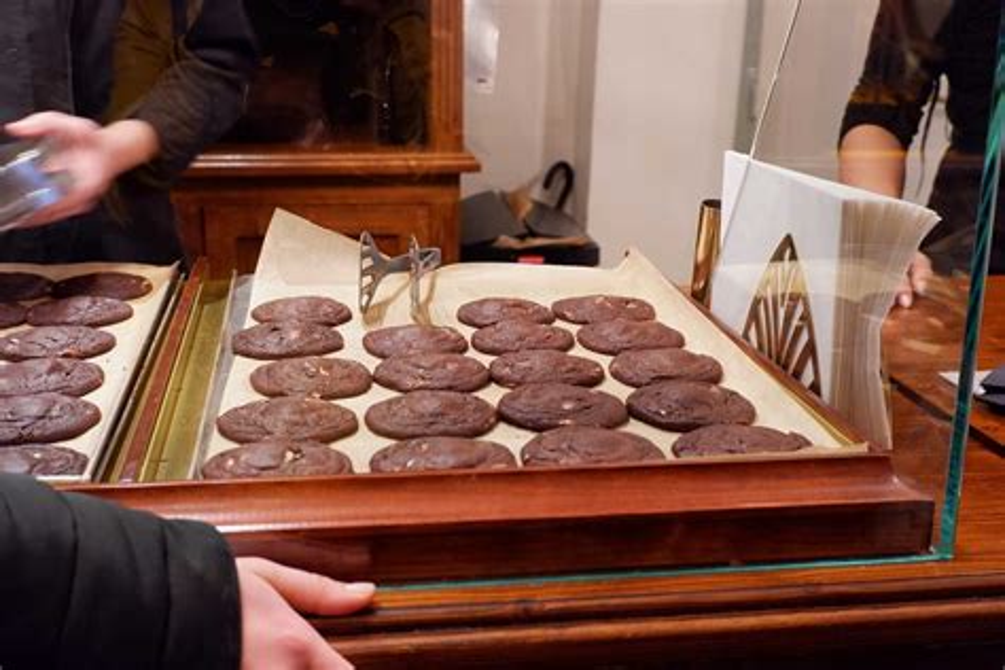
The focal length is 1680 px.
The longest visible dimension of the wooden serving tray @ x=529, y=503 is 503mm.
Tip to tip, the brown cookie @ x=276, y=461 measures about 92mm.
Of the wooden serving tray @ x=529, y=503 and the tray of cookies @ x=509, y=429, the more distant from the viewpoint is the tray of cookies.
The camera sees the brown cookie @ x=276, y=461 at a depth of 1072mm.
